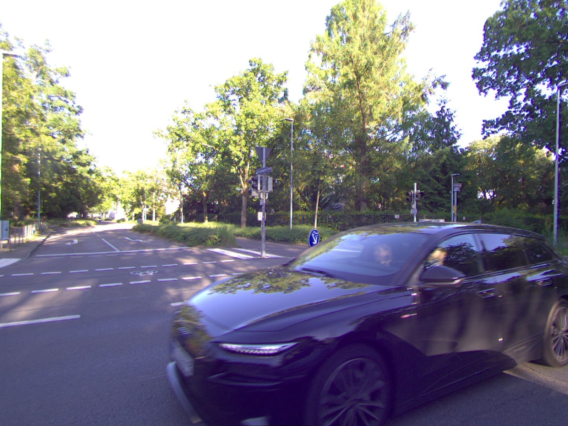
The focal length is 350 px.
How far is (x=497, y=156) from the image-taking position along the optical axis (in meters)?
24.4

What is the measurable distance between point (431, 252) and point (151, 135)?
88.2ft

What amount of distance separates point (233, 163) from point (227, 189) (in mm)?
19030

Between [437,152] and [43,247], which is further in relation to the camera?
[437,152]

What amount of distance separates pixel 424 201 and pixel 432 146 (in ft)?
16.4

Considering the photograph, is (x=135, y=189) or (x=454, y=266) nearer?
(x=454, y=266)

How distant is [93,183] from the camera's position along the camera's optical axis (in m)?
66.3

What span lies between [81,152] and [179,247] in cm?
3601

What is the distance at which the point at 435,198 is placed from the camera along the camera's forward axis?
28.6 metres

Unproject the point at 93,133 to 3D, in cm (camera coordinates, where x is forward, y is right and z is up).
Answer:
(4705, -2602, 1043)

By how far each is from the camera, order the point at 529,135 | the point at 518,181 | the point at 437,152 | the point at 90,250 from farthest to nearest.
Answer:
1. the point at 518,181
2. the point at 437,152
3. the point at 529,135
4. the point at 90,250

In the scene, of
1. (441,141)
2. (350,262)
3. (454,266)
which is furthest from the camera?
(441,141)

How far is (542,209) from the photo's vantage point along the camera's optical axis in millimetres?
40226

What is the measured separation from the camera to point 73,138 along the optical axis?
137 ft

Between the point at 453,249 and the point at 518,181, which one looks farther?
the point at 518,181

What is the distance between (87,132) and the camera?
153ft

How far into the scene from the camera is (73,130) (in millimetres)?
42843

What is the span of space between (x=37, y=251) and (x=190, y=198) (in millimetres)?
43272

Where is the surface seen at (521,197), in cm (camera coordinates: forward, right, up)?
(4888, 3261, 204)

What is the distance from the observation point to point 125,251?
50.4ft

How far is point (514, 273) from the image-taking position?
3.11m

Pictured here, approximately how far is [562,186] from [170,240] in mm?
48105

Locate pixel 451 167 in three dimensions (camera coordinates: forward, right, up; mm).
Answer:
(29428, 13919, 3634)
